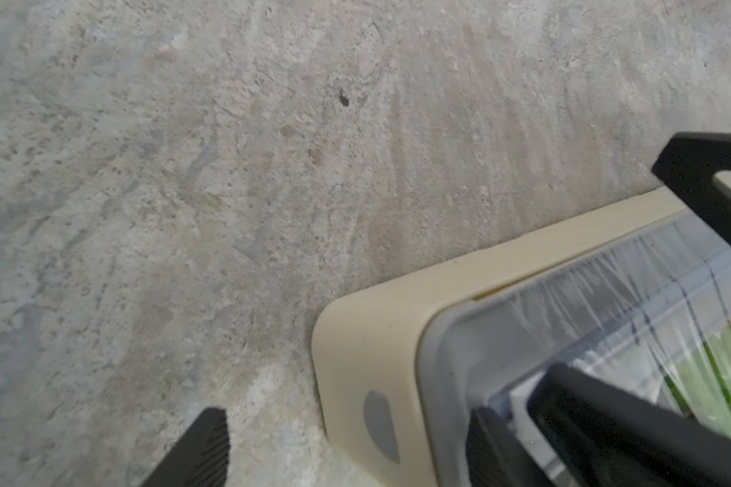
To point right at the plastic wrap near (603,282), I need to shift 80mm to the right and 0mm up.
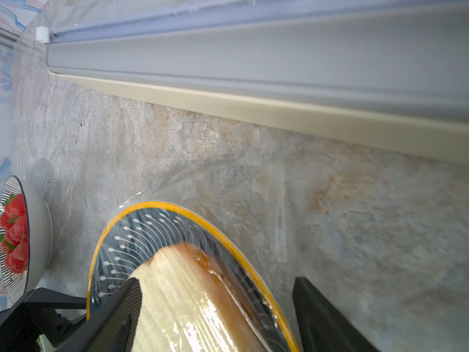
To point right at the bread near (182,304), I need to shift 24mm to the left and 33mm down.
